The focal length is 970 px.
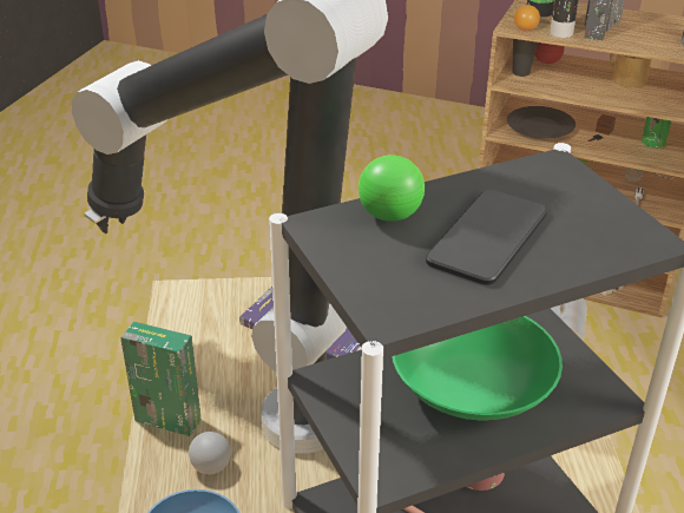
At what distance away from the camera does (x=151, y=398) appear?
1.33m

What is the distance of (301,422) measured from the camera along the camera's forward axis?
52.28 inches

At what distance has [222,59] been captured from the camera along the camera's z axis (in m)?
1.06

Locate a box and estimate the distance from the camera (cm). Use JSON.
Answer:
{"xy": [162, 377], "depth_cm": 130.2}

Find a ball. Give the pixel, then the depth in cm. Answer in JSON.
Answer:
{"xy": [209, 453], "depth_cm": 126.7}

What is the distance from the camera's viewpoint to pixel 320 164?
1.07 meters

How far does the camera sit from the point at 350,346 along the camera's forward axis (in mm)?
1491

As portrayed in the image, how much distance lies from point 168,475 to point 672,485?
1529mm

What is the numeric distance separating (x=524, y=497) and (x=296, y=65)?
0.64 meters

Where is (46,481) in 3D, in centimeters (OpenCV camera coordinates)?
(-73.6, 56.2, 236.6)

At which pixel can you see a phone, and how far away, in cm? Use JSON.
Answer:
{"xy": [486, 237], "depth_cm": 95.7}

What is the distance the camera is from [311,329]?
1.23 meters

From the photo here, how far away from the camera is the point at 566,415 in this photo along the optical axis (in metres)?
1.07

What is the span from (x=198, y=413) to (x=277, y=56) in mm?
590

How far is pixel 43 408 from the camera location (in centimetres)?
256.9

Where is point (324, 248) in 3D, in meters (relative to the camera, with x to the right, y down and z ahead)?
(-0.017, -0.008, 0.955)

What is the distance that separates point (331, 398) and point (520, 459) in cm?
21.6
